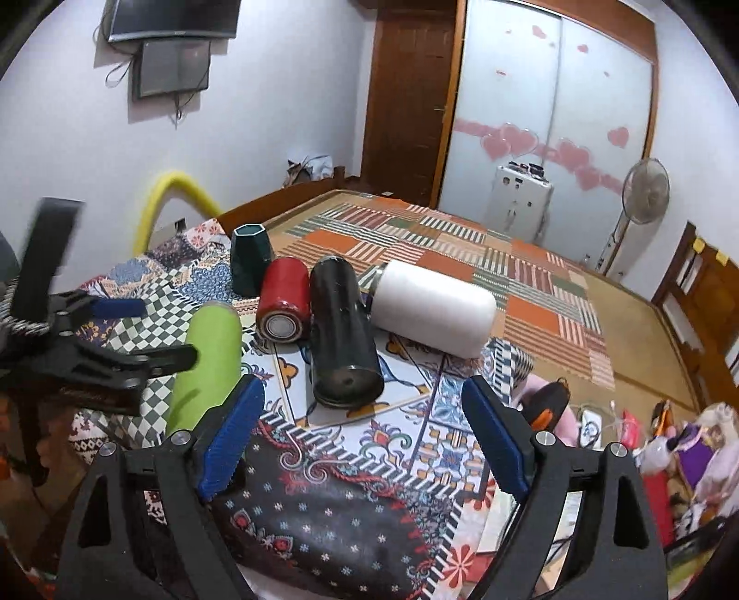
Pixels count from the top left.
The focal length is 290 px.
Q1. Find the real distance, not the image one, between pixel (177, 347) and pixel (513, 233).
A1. 72.5 inches

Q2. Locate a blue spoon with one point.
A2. Blue spoon not found

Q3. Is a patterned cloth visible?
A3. Yes

